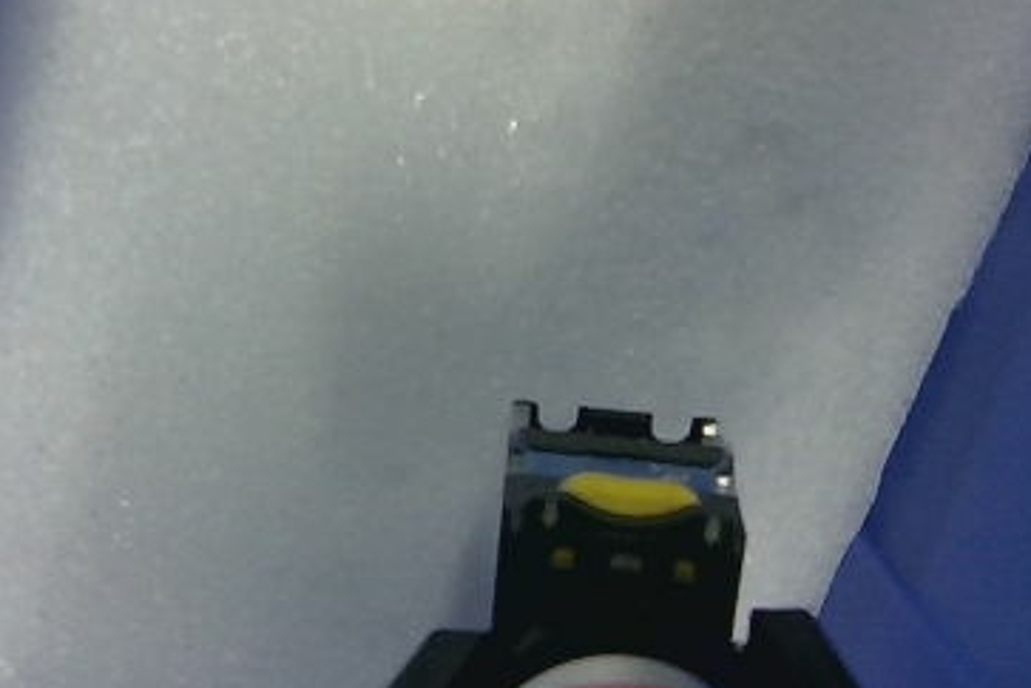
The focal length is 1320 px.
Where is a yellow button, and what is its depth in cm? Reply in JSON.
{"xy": [620, 496], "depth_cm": 15.5}
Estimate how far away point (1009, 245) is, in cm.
21.6
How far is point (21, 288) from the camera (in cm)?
20.6
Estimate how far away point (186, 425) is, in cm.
21.4
